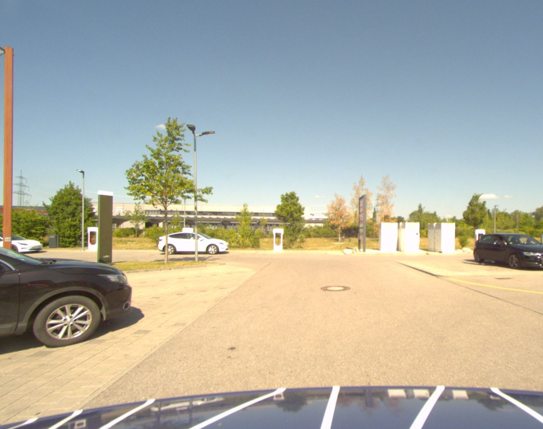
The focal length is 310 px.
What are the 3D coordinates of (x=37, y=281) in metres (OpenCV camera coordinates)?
(-2.93, 0.89, 4.71)

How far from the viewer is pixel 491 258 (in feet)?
37.2

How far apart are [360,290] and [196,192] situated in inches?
368

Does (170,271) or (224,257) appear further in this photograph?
(224,257)

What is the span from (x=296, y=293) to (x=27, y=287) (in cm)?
525

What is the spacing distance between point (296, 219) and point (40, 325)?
88.2ft

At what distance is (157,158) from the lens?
13711 mm

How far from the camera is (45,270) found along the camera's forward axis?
228 inches

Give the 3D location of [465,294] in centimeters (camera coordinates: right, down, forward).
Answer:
(477, 198, 670)

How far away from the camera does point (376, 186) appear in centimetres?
4047

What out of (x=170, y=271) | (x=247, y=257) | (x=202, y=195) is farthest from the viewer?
(x=247, y=257)

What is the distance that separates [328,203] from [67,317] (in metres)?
37.9

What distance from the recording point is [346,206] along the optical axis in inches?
1597

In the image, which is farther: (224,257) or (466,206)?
(466,206)

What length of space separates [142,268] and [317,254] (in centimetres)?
1257

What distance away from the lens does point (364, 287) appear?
8399 mm

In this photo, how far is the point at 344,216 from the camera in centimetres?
4013

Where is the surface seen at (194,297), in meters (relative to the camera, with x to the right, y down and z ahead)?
(-1.87, 2.16, 8.43)

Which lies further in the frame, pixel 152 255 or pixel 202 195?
pixel 152 255

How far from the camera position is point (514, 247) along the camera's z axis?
416 inches

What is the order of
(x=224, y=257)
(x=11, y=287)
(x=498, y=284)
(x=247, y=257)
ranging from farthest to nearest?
(x=224, y=257) → (x=247, y=257) → (x=498, y=284) → (x=11, y=287)

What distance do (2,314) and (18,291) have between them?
0.30 meters

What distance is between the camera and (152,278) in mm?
11830
